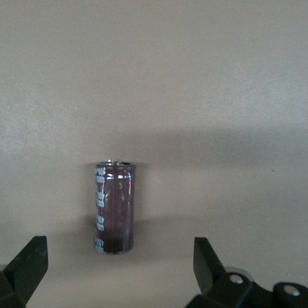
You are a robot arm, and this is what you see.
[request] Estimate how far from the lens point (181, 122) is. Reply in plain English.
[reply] 193 mm, roughly.
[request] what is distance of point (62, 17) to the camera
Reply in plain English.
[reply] Roughly 178 mm from the viewpoint.
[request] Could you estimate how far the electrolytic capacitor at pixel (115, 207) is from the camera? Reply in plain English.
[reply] Around 164 mm.
